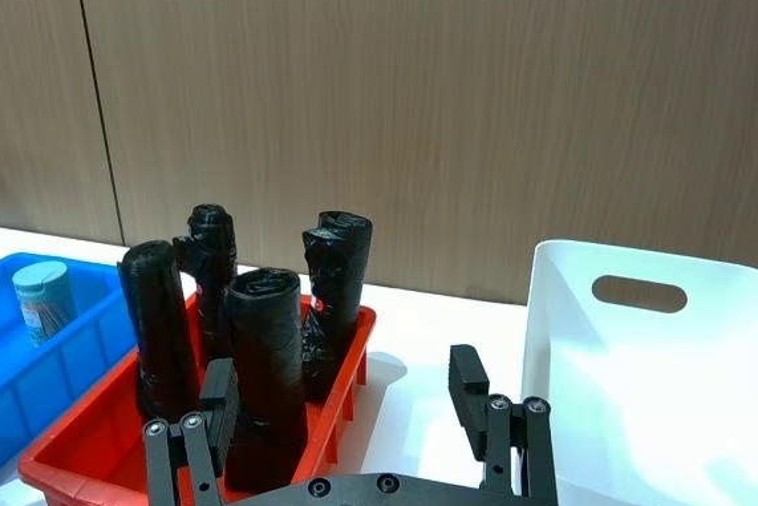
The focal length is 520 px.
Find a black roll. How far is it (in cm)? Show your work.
Location: (166, 381)
Edges: (135, 335), (188, 328)
Apparent size = √((188 − 135)² + (335 − 328)²) = 53 px
Actual size ≈ 3.7 cm
Depth = focal length × actual size / apparent size = 520 × 3.7 / 53 = 36.3 cm
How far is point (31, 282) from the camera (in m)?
0.496
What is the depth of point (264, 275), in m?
0.346
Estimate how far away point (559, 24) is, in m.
0.497
